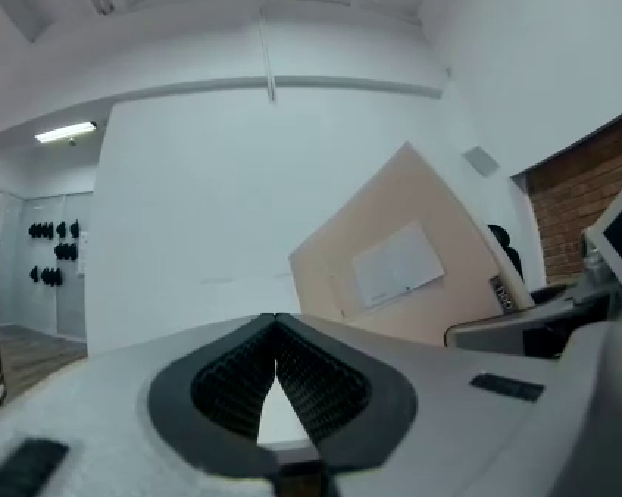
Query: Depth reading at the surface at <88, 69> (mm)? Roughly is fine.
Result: 785 millimetres
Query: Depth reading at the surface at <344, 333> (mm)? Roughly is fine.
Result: 103 millimetres
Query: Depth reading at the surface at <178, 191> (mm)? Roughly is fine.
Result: 941 millimetres
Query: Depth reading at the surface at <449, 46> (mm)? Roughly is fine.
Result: 1249 millimetres
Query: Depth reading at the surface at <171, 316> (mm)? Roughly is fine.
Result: 884 millimetres
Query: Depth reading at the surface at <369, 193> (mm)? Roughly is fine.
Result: 231 millimetres
